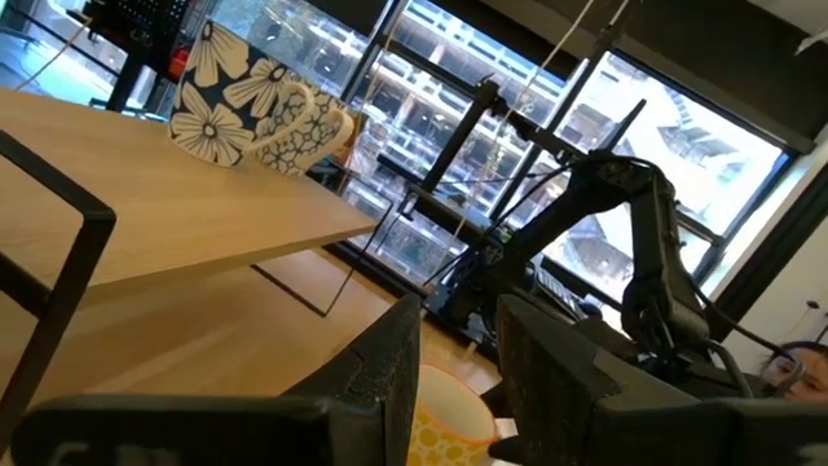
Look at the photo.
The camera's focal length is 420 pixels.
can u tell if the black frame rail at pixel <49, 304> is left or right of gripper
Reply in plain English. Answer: Should be left.
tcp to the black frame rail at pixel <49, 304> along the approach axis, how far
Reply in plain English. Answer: Roughly 29 mm.
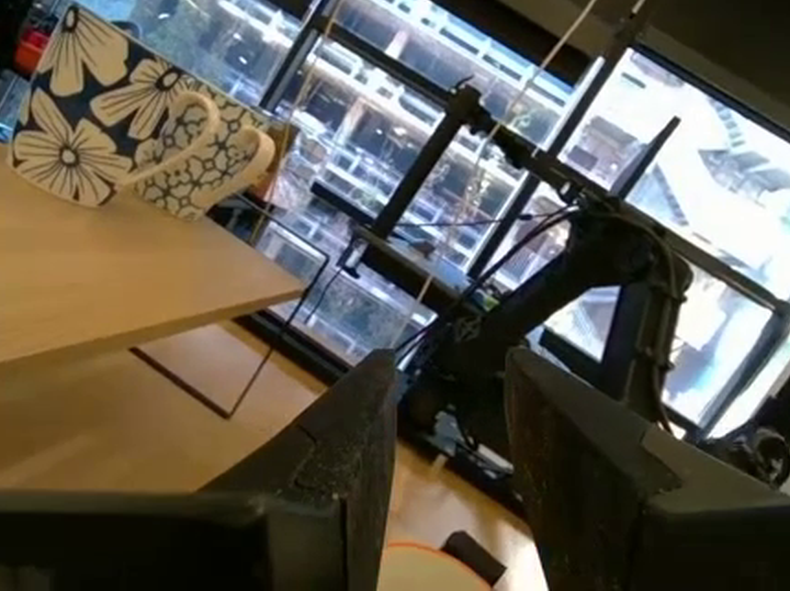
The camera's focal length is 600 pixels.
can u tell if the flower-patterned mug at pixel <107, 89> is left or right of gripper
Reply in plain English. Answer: Should be left.
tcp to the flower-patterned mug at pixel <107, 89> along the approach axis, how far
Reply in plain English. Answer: Roughly 272 mm.
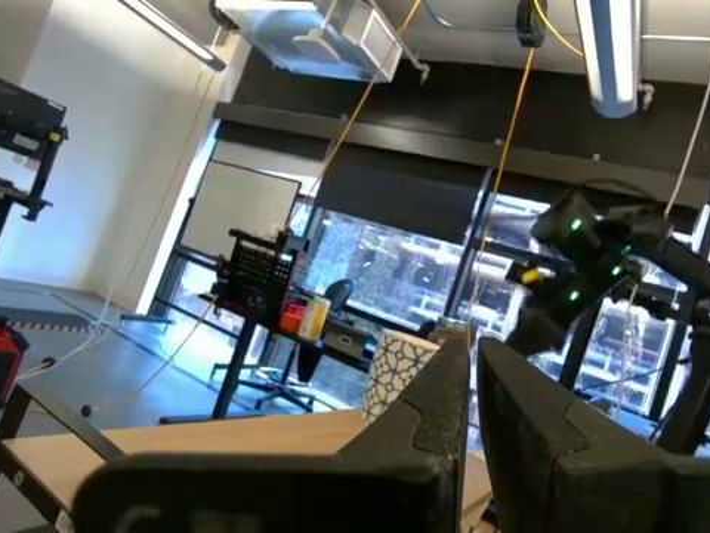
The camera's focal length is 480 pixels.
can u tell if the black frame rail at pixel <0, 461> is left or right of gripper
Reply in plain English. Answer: Should be left.
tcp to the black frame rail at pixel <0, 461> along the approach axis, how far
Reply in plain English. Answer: Roughly 116 mm.
